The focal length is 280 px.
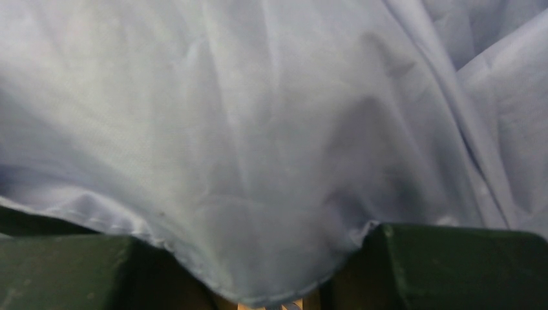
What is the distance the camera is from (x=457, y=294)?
0.03m

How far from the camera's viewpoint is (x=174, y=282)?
0.100ft

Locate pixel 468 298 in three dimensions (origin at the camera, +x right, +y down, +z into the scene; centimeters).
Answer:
(2.1, 1.5, 2.9)

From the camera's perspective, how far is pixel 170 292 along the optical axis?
0.03 metres

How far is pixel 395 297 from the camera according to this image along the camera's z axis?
0.096ft

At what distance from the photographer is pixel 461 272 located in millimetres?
31

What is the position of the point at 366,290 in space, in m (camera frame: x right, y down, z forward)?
(0.010, 0.015, 0.030)

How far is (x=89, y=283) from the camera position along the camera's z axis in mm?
30

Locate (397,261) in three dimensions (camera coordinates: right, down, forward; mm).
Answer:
(14, 12, 32)

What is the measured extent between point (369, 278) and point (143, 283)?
2.6 cm

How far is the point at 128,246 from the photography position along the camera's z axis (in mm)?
33

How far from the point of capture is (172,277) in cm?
3.1

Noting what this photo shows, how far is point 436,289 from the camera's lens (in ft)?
0.10
